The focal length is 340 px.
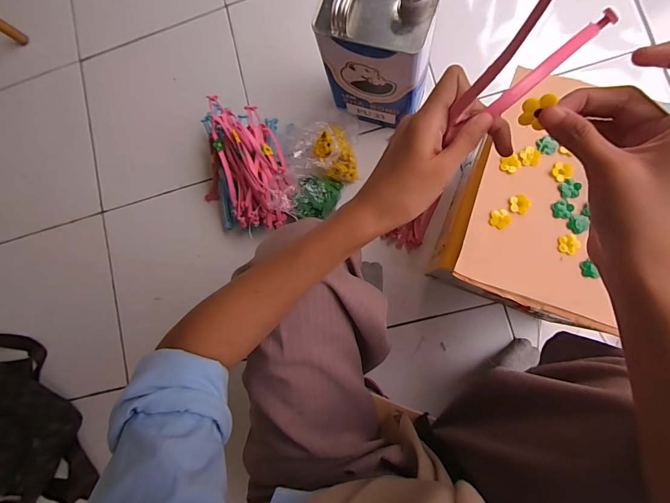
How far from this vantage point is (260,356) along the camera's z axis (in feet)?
1.111

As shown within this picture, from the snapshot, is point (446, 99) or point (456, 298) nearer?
point (446, 99)

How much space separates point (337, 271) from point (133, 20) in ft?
2.968

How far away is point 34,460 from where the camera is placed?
63.7 cm

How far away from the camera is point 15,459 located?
0.616 meters

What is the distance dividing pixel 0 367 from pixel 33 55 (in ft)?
3.015

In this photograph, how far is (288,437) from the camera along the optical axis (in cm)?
36.4

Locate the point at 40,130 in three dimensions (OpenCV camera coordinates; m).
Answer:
(-0.810, -0.332, 0.947)

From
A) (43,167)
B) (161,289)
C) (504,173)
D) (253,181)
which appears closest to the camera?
(504,173)

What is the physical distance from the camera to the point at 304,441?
366 mm

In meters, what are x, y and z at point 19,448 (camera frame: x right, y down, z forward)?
(-0.568, 0.354, 0.618)

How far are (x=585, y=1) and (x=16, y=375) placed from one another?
141.0 centimetres

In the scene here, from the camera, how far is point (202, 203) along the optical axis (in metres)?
0.743

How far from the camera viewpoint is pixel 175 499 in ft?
0.652

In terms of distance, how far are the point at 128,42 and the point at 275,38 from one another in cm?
36.9

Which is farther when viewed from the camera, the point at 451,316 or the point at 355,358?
the point at 451,316

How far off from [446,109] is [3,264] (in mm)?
1040

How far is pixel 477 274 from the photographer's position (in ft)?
1.373

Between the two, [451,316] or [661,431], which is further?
[451,316]

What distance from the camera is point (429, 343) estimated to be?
653 millimetres

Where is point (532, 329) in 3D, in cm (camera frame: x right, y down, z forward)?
(35.8, 14.1, 62.3)

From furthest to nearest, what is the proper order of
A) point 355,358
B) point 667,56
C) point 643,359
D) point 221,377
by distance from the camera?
point 355,358, point 221,377, point 643,359, point 667,56

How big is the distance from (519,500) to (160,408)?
35.3cm
